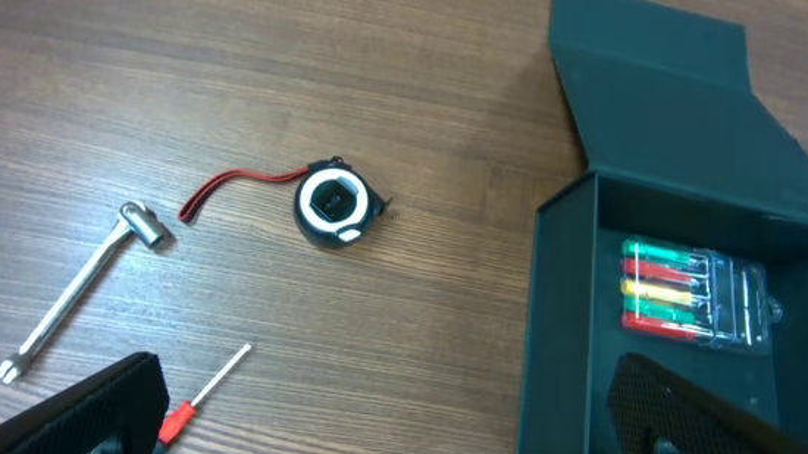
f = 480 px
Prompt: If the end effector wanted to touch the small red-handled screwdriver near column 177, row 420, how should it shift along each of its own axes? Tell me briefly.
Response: Go 129 millimetres left, 169 millimetres down and 129 millimetres forward.

